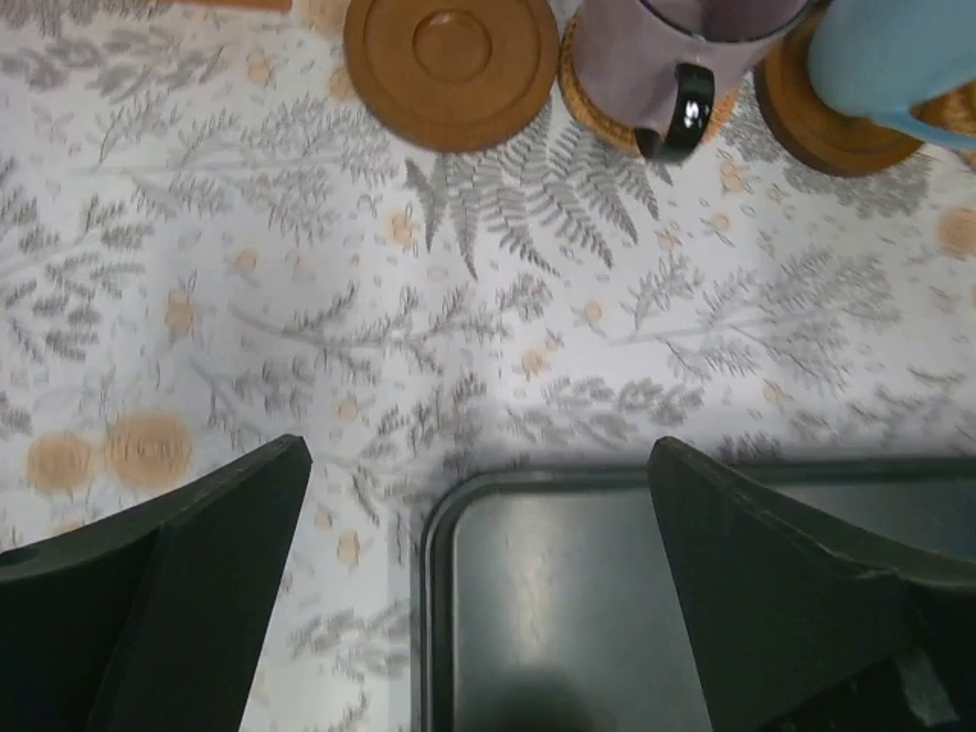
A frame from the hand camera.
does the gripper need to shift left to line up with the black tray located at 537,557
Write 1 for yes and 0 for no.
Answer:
0
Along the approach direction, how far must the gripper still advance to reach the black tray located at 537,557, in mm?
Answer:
Still 39 millimetres.
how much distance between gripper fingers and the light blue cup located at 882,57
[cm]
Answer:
I'd put it at 27.5 centimetres.
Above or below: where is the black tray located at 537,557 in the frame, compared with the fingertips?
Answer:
In the frame, the black tray located at 537,557 is below the fingertips.
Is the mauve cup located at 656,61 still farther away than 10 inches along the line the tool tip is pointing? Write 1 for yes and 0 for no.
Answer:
0
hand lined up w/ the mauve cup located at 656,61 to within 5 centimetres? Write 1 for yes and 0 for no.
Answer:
0
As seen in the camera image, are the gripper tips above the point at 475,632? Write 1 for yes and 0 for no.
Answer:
1.
